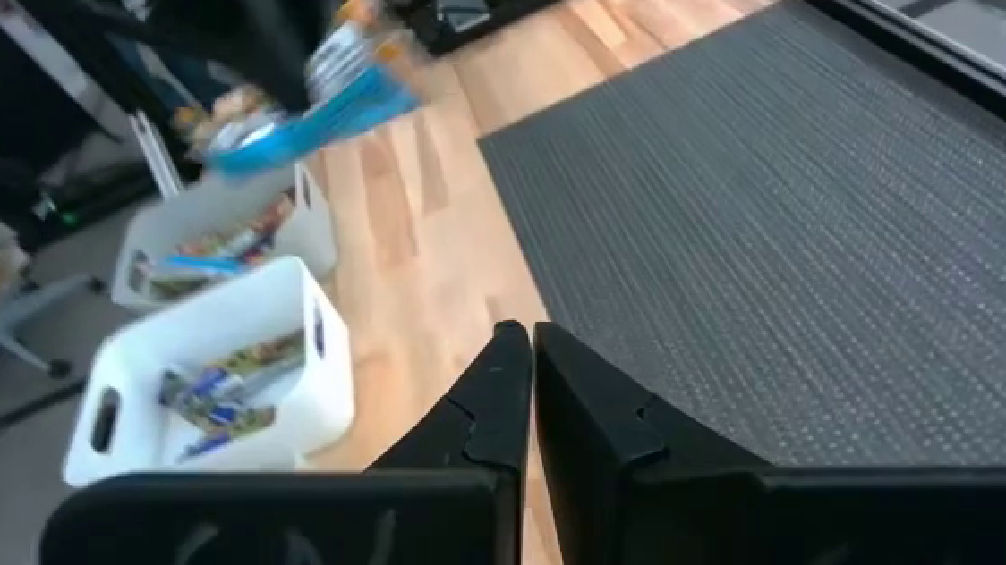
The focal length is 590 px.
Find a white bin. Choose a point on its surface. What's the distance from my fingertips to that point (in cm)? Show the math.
Where the fingertips would meet: at (541, 351), depth: about 10.9 cm
White bin: at (267, 303), depth: about 48.4 cm
Ahead = object depth - fingertip depth = 48.4 - 10.9 = 37.5 cm
Right of the fingertips: about -19.1 cm
Down from the fingertips: about 2.4 cm
Straight-line distance = sqrt(ahead^2 + right^2 + down^2) = sqrt(37.5^2 + (-19.1)^2 + 2.4^2) = 42.2 cm
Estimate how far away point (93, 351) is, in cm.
200.9
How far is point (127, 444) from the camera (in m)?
0.459
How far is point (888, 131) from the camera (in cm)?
44.7
